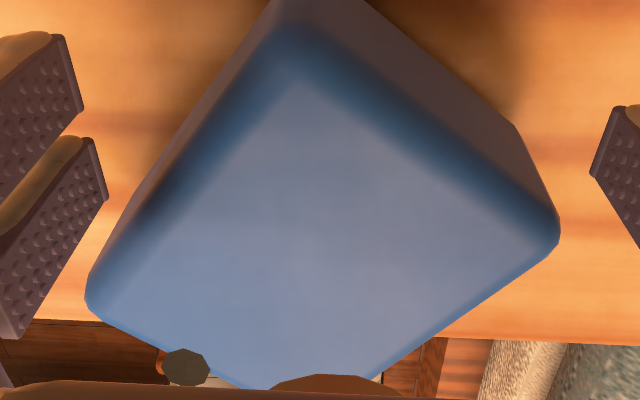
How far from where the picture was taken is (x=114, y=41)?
0.561 ft

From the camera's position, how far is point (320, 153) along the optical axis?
12.1 cm

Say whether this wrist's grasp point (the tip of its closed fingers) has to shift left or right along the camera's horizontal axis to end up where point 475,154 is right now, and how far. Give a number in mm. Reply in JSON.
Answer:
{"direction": "right", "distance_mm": 30}

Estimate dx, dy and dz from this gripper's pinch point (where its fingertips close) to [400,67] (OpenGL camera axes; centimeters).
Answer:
(1.4, 1.4, 0.2)

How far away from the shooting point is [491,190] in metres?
0.127

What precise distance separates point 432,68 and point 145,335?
0.363ft

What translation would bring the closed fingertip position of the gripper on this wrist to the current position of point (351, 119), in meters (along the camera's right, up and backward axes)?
(0.002, 0.000, 0.016)

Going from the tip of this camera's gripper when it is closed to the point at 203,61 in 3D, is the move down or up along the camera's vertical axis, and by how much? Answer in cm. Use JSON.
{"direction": "up", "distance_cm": 2.7}

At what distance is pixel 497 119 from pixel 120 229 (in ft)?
0.361

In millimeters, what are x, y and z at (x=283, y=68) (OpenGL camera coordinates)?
(-7, 26, -111)

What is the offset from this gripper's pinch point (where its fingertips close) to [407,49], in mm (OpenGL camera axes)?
(18, 23, -14)

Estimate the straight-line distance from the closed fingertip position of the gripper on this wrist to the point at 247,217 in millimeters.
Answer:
30

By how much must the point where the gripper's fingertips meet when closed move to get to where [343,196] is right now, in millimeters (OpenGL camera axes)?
(0, -16, 5)

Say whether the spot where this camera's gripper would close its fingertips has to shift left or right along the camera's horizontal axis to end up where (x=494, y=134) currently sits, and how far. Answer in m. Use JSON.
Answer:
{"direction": "right", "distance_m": 0.041}

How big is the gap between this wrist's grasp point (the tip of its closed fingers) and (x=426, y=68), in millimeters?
32

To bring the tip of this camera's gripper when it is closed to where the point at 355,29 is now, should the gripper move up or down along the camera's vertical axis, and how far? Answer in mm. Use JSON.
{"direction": "up", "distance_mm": 22}

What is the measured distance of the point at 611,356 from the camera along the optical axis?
1.980ft

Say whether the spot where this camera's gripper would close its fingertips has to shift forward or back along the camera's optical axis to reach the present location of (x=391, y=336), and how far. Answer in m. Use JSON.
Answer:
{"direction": "forward", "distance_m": 0.023}

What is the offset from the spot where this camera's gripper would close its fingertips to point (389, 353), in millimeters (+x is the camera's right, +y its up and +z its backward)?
(15, -61, -27)

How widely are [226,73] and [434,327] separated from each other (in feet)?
0.287
